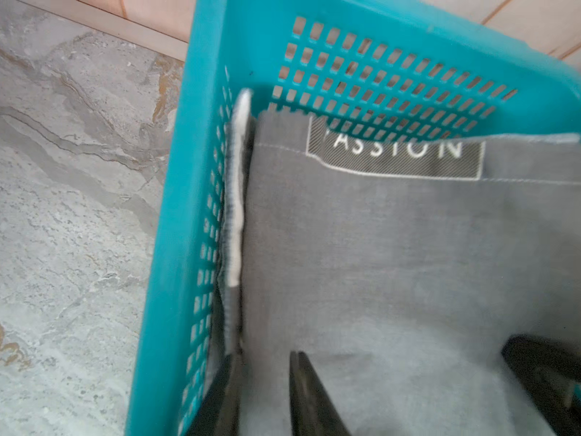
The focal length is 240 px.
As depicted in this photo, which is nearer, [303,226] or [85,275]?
[303,226]

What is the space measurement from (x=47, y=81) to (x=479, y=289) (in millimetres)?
312

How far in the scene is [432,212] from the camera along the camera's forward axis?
14.3 centimetres

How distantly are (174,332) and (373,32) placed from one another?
0.519 feet

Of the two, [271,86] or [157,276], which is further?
[271,86]

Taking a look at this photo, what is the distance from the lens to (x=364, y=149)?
0.477 ft

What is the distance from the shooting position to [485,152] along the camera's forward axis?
0.147 m

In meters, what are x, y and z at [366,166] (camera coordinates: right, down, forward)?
(0.042, -0.027, 0.143)

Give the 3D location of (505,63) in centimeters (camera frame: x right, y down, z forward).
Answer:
(11.4, -7.7, 14.4)

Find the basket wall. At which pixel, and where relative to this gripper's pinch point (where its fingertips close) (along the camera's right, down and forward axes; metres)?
(179,188), offset (-0.030, -0.061, -0.012)

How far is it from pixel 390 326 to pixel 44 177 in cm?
24.1

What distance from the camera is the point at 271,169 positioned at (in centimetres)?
13.1

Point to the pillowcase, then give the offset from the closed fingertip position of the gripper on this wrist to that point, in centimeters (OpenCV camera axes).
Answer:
(413,245), offset (7.6, -3.7, 4.7)

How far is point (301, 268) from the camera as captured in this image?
130mm

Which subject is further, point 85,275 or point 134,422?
point 85,275

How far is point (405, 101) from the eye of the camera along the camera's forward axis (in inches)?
6.61

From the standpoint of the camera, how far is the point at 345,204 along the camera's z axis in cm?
13.7

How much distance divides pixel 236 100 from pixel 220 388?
5.05 inches

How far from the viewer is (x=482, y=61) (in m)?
0.143
